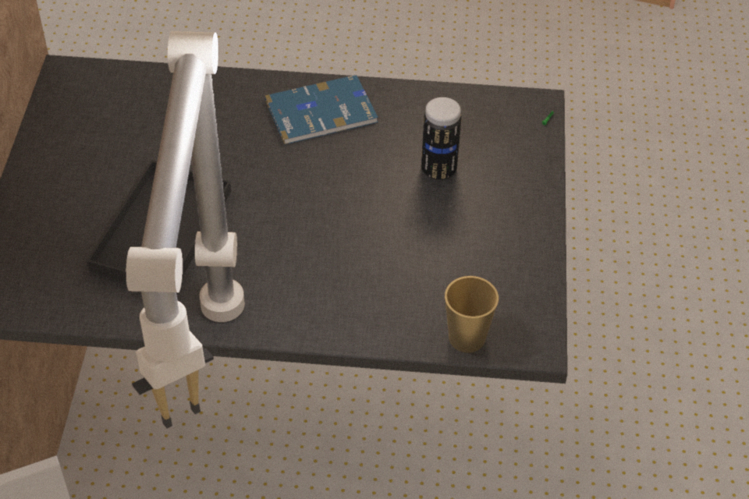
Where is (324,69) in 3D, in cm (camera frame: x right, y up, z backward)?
(-14.1, 50.3, -372.8)

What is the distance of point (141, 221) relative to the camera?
2.328 metres

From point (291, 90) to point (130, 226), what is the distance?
1.416ft

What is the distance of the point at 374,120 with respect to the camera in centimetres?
249.7

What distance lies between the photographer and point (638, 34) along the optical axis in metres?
3.846

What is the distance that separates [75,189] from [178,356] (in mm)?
783

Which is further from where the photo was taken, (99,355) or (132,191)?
(99,355)

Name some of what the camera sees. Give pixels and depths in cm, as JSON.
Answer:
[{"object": "book", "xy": [321, 109], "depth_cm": 250.3}, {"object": "cup", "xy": [473, 304], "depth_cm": 215.8}]

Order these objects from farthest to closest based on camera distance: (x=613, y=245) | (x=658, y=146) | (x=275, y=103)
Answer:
(x=658, y=146)
(x=613, y=245)
(x=275, y=103)

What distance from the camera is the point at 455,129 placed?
2.316 m

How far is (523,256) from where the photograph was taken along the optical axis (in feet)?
7.516

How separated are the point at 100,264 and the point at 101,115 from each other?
393 mm

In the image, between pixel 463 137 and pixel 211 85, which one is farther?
pixel 463 137

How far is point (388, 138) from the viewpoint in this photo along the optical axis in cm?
247.4

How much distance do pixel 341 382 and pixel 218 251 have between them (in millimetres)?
1024

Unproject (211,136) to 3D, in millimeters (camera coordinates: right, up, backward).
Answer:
(-231, 161, -1891)

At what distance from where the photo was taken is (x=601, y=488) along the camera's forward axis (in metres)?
2.869

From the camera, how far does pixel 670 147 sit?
3.547m
